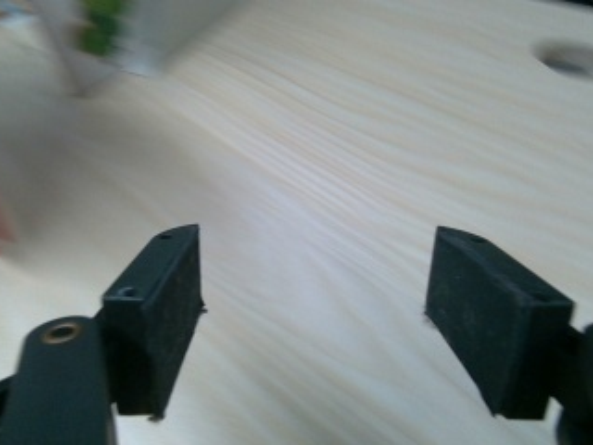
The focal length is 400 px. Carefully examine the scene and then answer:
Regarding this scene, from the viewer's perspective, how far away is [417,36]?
0.334 metres

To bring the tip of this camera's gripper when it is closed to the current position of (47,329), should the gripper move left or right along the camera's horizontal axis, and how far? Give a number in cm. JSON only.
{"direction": "left", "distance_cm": 4.4}

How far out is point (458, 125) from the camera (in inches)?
10.18

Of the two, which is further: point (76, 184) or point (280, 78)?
point (280, 78)

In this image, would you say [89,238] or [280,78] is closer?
[89,238]

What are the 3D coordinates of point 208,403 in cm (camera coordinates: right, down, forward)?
(-3.4, 7.1, 15.5)

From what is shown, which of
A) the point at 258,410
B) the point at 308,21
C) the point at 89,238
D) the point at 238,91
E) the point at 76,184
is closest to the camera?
the point at 258,410

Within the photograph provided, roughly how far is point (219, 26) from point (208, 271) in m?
0.262

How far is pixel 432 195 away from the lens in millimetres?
221

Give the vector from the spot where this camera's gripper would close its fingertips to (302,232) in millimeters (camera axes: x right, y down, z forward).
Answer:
(0, -1, 95)

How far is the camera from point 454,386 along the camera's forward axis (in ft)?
0.517

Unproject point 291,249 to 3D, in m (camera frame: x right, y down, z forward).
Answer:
(-0.003, 0.013, 0.201)

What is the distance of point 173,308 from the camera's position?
0.258 feet

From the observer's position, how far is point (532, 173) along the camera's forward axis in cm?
22.8

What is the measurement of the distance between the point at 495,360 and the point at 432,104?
0.229 meters

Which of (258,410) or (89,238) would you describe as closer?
(258,410)

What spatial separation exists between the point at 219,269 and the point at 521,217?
0.506 feet

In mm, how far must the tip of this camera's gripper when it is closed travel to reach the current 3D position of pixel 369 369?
77

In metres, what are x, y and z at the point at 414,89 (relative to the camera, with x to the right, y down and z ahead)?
(0.082, -0.093, 0.285)

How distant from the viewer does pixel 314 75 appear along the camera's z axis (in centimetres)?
30.3

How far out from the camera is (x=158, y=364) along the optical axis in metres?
0.071

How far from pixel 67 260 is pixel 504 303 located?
7.90 inches

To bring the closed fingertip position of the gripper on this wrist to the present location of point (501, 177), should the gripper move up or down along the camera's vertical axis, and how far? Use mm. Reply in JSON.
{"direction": "up", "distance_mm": 32}

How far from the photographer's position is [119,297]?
6.7cm

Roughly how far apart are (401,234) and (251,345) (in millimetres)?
92

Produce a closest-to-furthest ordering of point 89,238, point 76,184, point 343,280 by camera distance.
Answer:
point 343,280 → point 89,238 → point 76,184

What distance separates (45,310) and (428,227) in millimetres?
191
